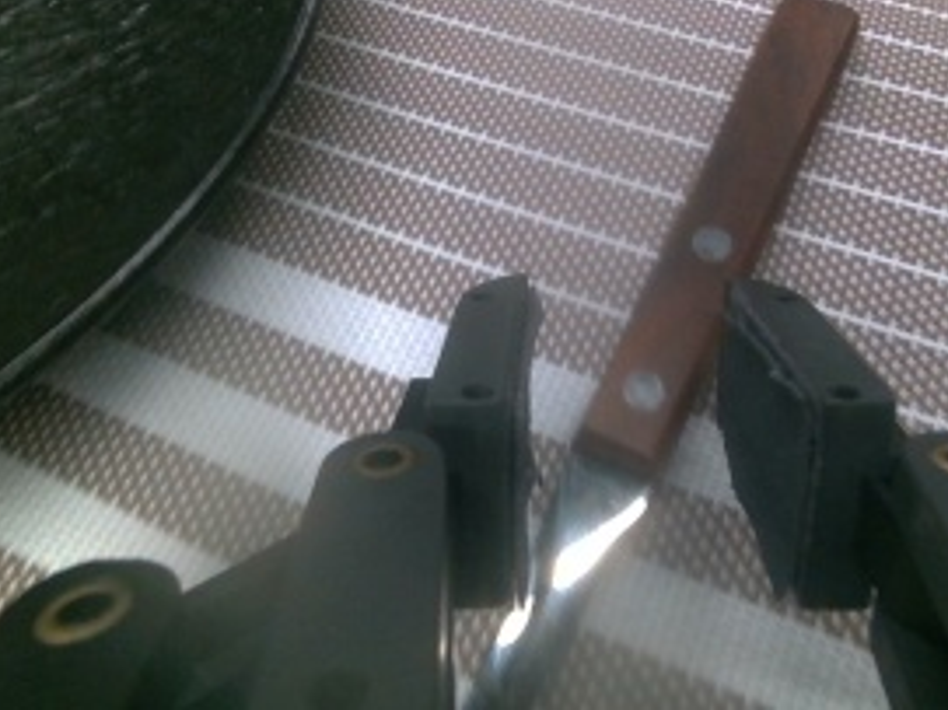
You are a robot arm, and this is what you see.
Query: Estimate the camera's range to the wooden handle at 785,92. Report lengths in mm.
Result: Its depth is about 131mm.
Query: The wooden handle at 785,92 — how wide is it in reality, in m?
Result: I'd estimate 0.014m.
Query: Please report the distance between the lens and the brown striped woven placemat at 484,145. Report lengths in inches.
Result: 5.5in, roughly.
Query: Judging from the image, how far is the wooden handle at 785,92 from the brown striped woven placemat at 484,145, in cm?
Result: About 5.4cm apart.
